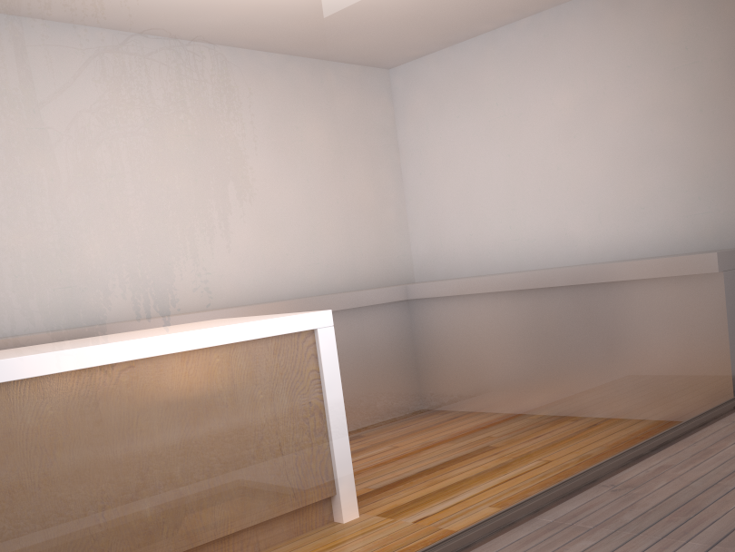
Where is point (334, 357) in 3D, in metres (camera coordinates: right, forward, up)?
(-0.08, 2.10, -0.21)

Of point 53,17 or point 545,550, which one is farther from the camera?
point 545,550

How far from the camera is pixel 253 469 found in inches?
76.6

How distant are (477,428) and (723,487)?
0.86 meters

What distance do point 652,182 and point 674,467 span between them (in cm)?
120

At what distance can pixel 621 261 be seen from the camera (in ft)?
9.50

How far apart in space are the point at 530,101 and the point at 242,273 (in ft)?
3.97

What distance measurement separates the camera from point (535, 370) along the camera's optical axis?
255cm

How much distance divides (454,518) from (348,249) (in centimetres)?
87

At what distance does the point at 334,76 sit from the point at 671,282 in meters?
1.75

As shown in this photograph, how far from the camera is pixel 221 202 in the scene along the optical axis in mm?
1958

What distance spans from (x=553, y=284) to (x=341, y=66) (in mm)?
1023

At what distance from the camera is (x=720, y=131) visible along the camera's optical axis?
3.46 metres

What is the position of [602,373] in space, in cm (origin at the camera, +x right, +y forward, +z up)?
(87, 278, -37)

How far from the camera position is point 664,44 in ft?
10.5

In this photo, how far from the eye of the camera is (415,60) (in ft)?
7.66

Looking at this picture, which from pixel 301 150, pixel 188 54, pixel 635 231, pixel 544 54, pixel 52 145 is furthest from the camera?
pixel 635 231

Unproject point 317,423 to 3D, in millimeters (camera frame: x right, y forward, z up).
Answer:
(-116, 2052, -378)

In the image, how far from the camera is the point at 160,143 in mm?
1889

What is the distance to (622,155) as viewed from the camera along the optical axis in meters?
2.95

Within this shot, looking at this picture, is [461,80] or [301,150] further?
[461,80]

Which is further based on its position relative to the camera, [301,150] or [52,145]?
[301,150]

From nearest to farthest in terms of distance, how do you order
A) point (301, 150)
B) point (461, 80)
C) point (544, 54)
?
point (301, 150), point (461, 80), point (544, 54)
